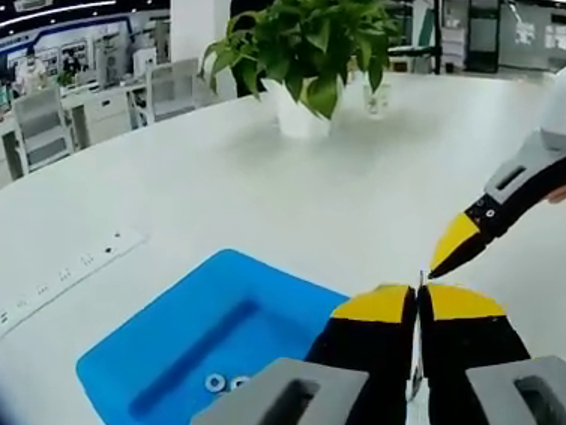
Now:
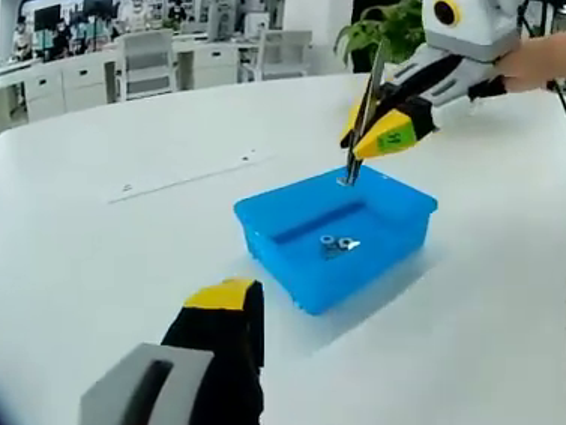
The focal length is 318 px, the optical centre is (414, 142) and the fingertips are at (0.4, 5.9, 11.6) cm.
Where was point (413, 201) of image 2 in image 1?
[315, 300]
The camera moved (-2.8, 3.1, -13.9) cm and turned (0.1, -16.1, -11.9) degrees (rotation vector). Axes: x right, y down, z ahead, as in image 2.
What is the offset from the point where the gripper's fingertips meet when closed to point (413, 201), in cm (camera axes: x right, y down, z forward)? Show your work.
Same point in image 1: (315, 300)
Lens distortion: too large to triangulate
Depth: about 33.3 cm
Right of the camera = (x - centre x) * depth / focal length = (413 - 414) * 33.3 / 318 = -0.1 cm
Down from the camera = (y - centre y) * depth / focal length = (201 - 142) * 33.3 / 318 = 6.2 cm
Offset = (right, down, depth) - fingertips = (-0.1, 6.2, 33.3) - (0.4, 5.9, 11.6) = (-0.5, 0.3, 21.7) cm
Would the fingertips close on that exact spot? no
